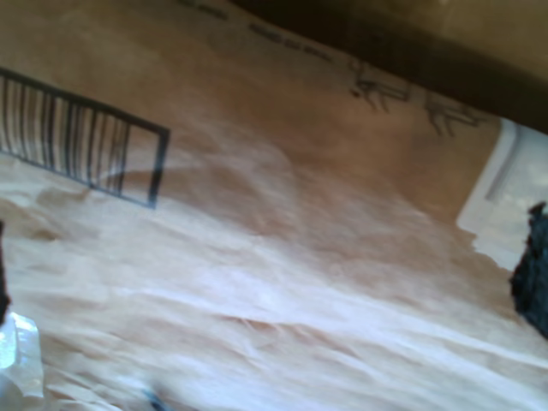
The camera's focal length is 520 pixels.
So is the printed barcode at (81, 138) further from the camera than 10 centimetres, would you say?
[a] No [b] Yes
[b] Yes
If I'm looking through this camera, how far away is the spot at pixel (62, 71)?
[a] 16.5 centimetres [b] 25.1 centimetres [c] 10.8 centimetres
[a] 16.5 centimetres
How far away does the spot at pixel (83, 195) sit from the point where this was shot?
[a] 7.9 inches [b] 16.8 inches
[a] 7.9 inches
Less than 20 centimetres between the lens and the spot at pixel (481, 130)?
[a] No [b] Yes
[b] Yes
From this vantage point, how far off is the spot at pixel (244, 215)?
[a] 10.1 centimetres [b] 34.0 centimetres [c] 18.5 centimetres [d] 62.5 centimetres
[c] 18.5 centimetres
